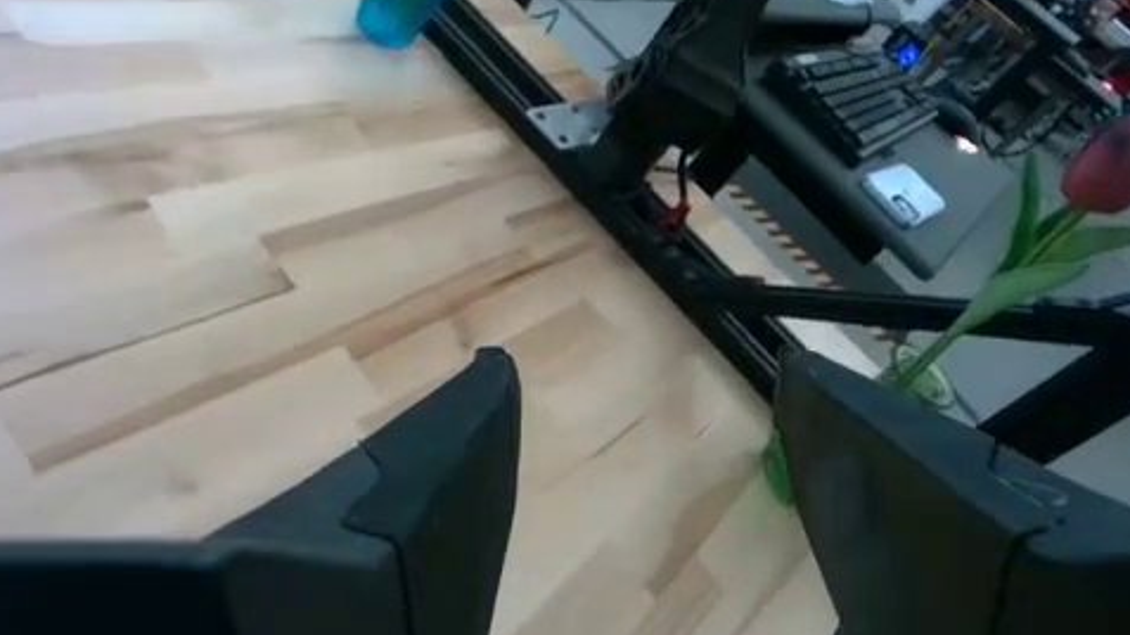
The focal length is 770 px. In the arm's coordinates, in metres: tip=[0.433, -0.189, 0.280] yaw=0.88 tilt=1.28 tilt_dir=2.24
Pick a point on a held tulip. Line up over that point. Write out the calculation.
Held tulip: at (1128, 159)
Spot straight below the gripper: below the image
Error right in the image ~ 0.246 m
Error up in the image ~ 0.209 m
Image right, in the arm's axes = (cos(yaw), sin(yaw)) = (cos(0.88), sin(0.88)) = (0.637, 0.771)
Image up, in the arm's axes = (-sin(yaw), cos(yaw)) = (-0.771, 0.637)
Move = error right * image right + error up * image up = 0.246 * (0.637, 0.771) + 0.209 * (-0.771, 0.637) = (-0.004, 0.323) m
Target = tip + move = (0.433, -0.189) + (-0.004, 0.323) = (0.429, 0.134) m
Length of the move = sqrt((-0.004)**2 + 0.323**2) = 0.323 m
Lined up already (within 0.02 m)? 0.323 >= 0.02, so no
